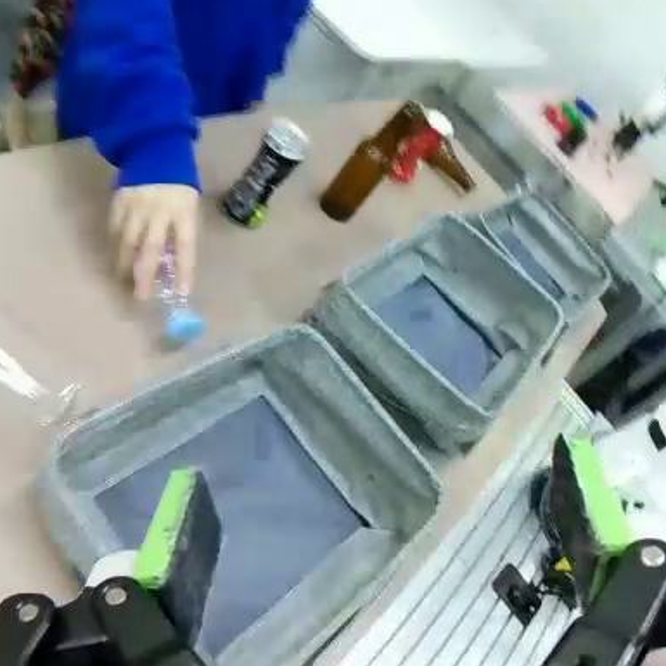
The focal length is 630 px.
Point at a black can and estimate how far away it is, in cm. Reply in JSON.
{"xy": [282, 147], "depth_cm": 65.3}
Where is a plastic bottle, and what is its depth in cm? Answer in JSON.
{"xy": [179, 324], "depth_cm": 56.3}
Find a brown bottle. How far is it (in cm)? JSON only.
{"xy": [357, 180], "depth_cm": 79.7}
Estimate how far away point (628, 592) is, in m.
0.083
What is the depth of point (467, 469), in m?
0.700
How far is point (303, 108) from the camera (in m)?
0.985
